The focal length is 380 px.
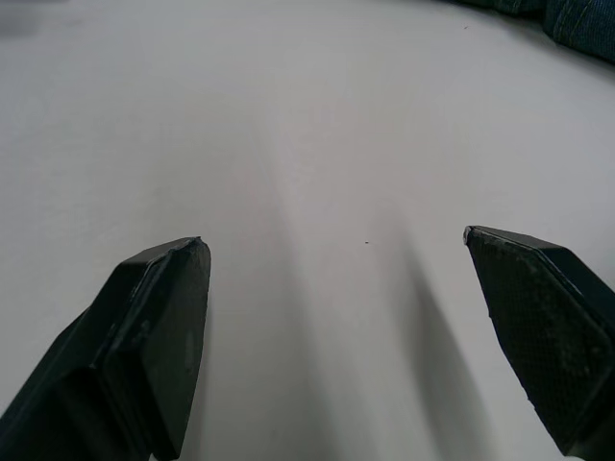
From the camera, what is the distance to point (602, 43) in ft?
0.730

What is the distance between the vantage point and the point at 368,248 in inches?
5.86

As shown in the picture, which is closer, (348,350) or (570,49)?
(348,350)

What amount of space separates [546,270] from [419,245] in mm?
82

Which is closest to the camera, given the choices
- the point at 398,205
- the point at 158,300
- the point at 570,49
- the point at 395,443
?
the point at 158,300

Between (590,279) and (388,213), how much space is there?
0.096 metres

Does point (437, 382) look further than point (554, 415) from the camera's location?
Yes

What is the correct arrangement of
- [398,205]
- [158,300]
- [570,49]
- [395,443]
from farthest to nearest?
[570,49], [398,205], [395,443], [158,300]

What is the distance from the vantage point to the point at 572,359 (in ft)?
0.201

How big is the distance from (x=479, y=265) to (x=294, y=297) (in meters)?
0.066

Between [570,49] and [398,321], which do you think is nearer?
[398,321]

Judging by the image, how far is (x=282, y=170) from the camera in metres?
0.174

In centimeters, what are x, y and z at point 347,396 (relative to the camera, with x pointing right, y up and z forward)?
(1.4, -5.3, 11.8)

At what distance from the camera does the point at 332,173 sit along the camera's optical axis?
17.2 cm

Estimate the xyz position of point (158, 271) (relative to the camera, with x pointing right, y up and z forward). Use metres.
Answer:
(-0.027, -0.008, 0.069)

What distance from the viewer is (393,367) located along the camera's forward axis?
0.402 feet

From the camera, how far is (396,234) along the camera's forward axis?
15.2cm

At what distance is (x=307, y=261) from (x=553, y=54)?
21.5 cm

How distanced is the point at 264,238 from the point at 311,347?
0.158ft

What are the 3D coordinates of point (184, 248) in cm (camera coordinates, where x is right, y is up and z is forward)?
(-2.5, -0.4, 8.0)

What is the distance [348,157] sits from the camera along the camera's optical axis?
177 mm

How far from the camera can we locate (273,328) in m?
0.131
